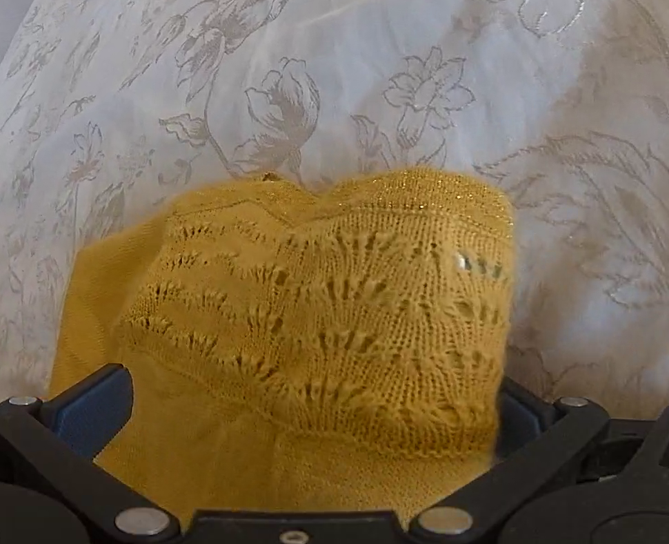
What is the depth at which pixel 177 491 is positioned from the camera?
5.76 inches

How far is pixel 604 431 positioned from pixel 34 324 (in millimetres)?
338

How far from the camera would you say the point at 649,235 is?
0.100 meters

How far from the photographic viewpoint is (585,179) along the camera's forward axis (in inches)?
4.44

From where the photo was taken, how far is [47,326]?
0.291m

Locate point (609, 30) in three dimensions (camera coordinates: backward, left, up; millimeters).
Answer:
(-112, -76, 64)

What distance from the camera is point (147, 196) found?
246 mm

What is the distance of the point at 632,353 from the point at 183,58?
26.3cm

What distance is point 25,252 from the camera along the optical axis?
13.89 inches

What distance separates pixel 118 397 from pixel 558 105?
0.444 feet

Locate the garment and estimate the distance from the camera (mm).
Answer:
[333, 311], 122 mm

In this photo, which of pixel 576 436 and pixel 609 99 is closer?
pixel 576 436

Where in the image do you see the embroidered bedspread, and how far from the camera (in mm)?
(498, 7), 137 mm

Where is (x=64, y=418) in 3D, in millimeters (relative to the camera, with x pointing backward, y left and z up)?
(-90, 54, -30)

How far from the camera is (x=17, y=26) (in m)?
1.173

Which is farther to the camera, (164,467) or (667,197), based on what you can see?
(164,467)

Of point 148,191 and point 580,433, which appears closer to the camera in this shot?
point 580,433

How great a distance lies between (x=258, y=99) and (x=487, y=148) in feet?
0.356

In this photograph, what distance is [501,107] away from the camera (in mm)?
133
